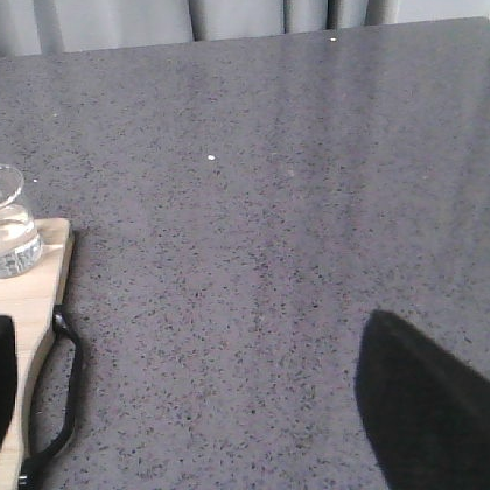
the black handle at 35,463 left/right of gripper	left
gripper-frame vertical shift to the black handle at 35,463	down 151 millimeters
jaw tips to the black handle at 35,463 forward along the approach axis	121 millimeters
